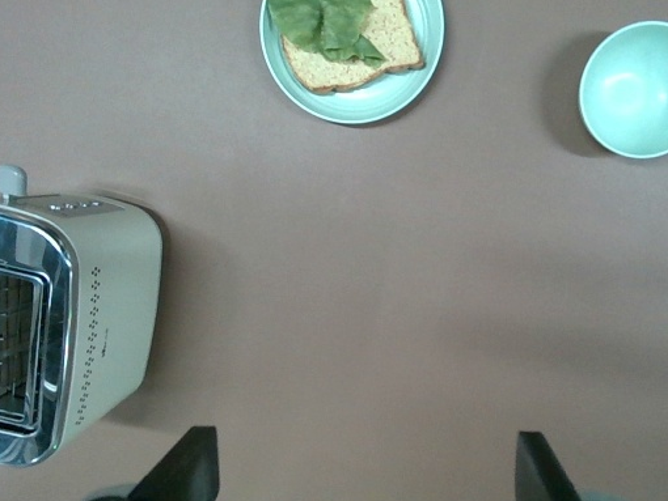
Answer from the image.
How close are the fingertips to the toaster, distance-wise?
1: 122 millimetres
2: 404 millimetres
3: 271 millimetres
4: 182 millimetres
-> 2
